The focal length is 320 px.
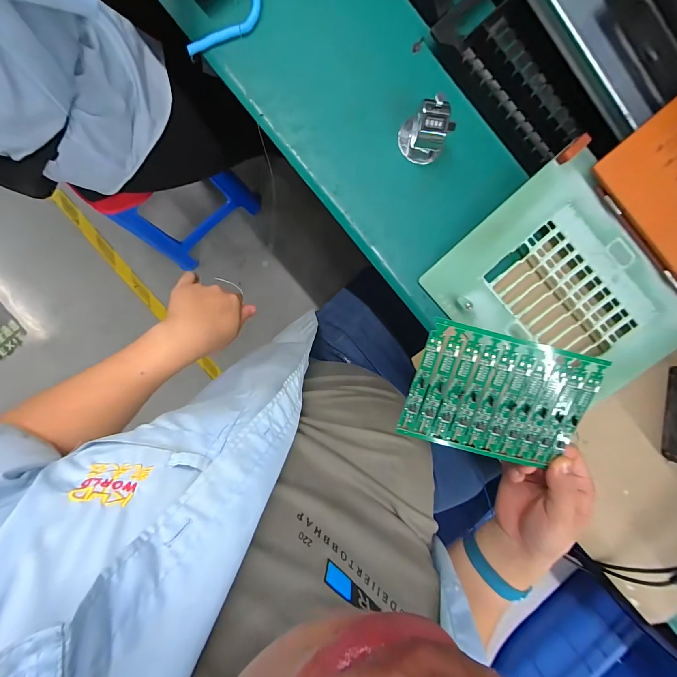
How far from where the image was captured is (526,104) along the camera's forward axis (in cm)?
35.6

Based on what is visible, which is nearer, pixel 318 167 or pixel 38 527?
pixel 38 527

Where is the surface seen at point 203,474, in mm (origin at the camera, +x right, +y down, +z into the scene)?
(-89, 90, 211)

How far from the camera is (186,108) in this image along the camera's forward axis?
553mm

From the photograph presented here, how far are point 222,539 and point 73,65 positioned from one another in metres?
0.600

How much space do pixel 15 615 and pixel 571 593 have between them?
1.291 metres

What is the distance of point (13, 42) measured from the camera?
1.125 feet

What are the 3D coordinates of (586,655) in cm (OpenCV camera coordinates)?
(67.2, 85.9, 86.3)

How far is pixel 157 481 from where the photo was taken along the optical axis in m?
0.201

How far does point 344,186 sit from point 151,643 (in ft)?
1.319

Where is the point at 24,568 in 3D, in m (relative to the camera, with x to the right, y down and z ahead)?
(-0.144, 0.105, 0.146)

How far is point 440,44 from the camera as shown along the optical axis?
0.360 m

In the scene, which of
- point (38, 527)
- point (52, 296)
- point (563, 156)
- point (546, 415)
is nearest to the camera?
point (38, 527)

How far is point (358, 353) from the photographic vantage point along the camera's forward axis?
1.733ft

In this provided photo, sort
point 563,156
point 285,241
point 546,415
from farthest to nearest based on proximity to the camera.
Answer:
1. point 285,241
2. point 563,156
3. point 546,415

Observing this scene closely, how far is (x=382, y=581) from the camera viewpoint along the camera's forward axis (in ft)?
0.838

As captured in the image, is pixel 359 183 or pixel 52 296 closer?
pixel 359 183

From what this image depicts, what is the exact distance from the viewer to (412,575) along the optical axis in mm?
288

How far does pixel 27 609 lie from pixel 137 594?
41 mm

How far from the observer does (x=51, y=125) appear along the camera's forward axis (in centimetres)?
43.5

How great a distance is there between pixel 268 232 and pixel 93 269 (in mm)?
763

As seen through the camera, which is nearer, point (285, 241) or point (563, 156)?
point (563, 156)

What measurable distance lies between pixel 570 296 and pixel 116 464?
467 millimetres
